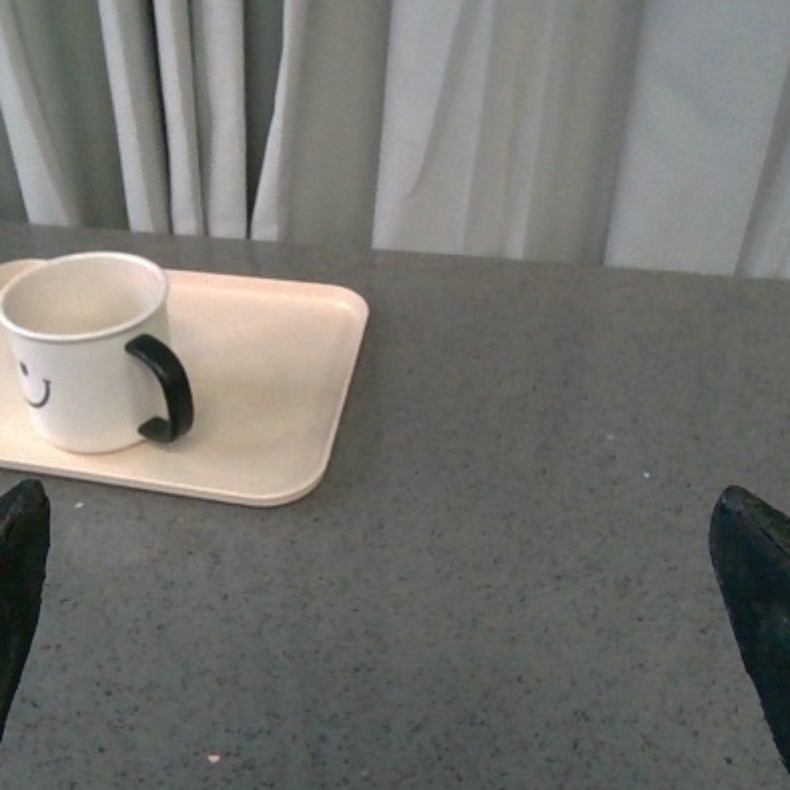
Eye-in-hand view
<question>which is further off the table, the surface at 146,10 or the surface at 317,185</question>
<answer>the surface at 146,10</answer>
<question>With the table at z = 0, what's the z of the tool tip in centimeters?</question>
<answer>23.9 centimetres</answer>
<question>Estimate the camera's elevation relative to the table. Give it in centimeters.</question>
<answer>31.1 centimetres</answer>
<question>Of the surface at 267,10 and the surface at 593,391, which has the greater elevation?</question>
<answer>the surface at 267,10</answer>
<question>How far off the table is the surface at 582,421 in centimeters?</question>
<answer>0.0 centimetres</answer>
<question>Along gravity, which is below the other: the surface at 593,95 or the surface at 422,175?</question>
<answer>the surface at 422,175</answer>
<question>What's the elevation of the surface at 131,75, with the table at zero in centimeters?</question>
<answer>14.6 centimetres</answer>
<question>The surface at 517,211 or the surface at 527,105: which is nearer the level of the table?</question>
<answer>the surface at 517,211</answer>
